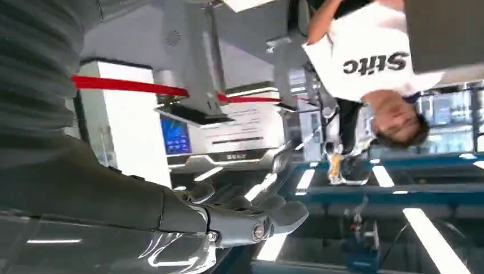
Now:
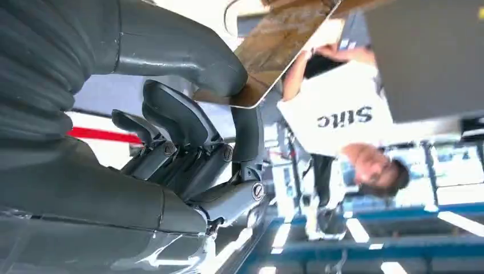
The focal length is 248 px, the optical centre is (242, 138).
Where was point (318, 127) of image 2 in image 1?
[344, 72]
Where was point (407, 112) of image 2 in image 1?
[430, 62]
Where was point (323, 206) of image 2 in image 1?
[347, 153]
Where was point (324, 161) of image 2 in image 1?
[351, 107]
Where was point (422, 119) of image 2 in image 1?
[446, 69]
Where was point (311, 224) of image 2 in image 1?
[334, 170]
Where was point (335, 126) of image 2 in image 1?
[363, 72]
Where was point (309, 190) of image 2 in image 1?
[333, 138]
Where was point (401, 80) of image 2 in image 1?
[429, 22]
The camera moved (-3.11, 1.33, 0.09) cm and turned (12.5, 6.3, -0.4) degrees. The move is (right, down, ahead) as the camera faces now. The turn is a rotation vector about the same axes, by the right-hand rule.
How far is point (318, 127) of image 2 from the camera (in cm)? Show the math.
Match in image 1: (344, 72)
Lens distortion: small
Without the rotation = (344, 72) rotated by (-12.5, -6.3, 0.4) degrees = (311, 130)
Parallax in x = 311 - 318 = -7 px, too small to triangulate
Depth by eye ≈ 124.2 cm
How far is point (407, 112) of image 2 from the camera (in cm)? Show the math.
Match in image 1: (430, 62)
Lens distortion: small
Without the rotation = (430, 62) rotated by (-12.5, -6.3, 0.4) degrees = (384, 123)
Parallax in x = 384 - 407 = -23 px
Pixels from centre = 384 - 242 = 142 px
Depth = (focal length × move right - pixels from centre × move ahead) / parallax = (248 × (-3.11) - 142 × 0.09) / (-23) = (-771.28 - 12.78) / (-23) = -784.06 / (-23) = 34.1 cm
